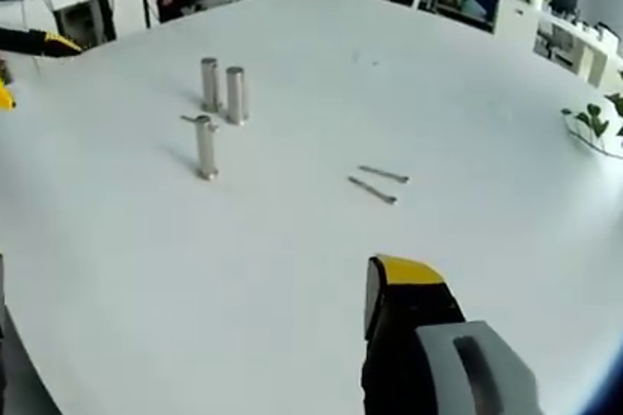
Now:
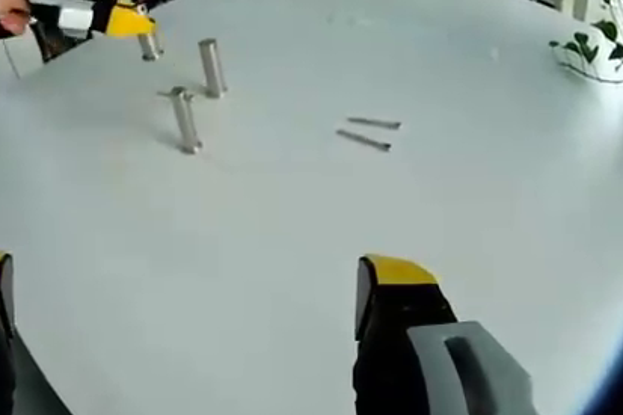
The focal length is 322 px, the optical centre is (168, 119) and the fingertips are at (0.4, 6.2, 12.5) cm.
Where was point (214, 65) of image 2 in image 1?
[239, 94]
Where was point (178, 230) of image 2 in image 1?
[187, 255]
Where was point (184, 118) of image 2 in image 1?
[205, 145]
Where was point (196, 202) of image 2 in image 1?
[207, 230]
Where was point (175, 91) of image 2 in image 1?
[201, 119]
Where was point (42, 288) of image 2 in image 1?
[47, 294]
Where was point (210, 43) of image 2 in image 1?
[237, 71]
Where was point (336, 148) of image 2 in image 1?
[345, 194]
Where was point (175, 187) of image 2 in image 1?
[188, 212]
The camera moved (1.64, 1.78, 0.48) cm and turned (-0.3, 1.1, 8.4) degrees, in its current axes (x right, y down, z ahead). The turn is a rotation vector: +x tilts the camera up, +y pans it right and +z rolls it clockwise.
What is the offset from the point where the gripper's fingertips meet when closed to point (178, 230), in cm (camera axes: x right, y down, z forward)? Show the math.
Match in image 1: (187, 255)
Lens distortion: too large to triangulate
Depth by eye ≈ 22.3 cm
Right of the camera ≈ 0.8 cm
Down from the camera ≈ 8.0 cm
From the fingertips = (right, down, depth) − fingertips = (0.8, 8.0, 22.3) − (0.4, 6.2, 12.5) = (0.4, 1.8, 9.8) cm
If I closed now, would that point be between the fingertips? no
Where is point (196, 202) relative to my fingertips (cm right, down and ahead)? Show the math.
Match in image 1: (207, 230)
Lens distortion: too large to triangulate
Depth by eye ≈ 24.0 cm
Right of the camera ≈ 2.2 cm
Down from the camera ≈ 6.4 cm
From the fingertips = (right, down, depth) − fingertips = (2.2, 6.4, 24.0) − (0.4, 6.2, 12.5) = (1.8, 0.2, 11.5) cm
If I closed now, would that point be between the fingertips? no
